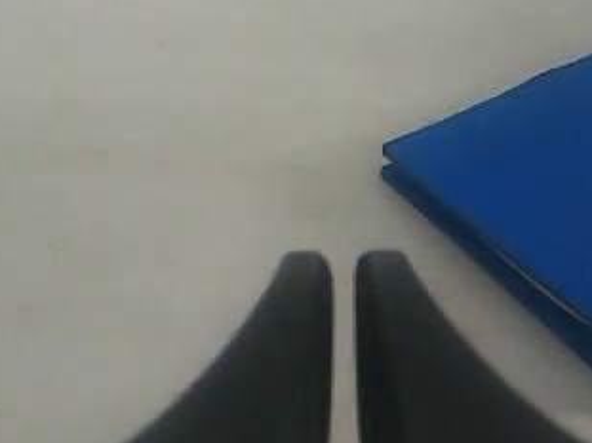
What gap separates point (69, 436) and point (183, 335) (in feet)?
0.176

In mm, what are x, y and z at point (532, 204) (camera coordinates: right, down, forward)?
(92, -7, 364)

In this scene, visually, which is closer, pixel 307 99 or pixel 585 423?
pixel 585 423

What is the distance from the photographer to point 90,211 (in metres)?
0.408

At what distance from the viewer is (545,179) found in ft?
1.234

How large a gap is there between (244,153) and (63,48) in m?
0.135

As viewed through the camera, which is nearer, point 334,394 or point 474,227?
point 334,394

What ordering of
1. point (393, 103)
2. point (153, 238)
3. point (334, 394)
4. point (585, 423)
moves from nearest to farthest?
point (334, 394)
point (585, 423)
point (153, 238)
point (393, 103)

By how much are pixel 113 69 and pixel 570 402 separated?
0.942ft

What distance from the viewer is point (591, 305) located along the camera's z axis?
0.322m

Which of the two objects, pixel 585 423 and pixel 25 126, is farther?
pixel 25 126

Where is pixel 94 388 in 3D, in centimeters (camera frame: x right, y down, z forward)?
(-6.9, 5.7, 34.0)

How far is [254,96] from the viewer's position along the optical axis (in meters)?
0.476

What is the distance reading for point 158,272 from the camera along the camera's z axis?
15.03 inches

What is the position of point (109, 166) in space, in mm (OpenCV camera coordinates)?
(-85, -25, 432)

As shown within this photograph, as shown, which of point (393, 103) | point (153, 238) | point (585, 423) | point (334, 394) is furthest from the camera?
point (393, 103)

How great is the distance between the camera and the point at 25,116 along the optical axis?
0.460 m

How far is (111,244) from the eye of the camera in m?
0.394

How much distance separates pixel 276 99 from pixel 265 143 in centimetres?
3.8

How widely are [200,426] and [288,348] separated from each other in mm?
16

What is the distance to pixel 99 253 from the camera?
389 mm

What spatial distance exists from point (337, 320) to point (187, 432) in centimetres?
2.8

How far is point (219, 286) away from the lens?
0.376m
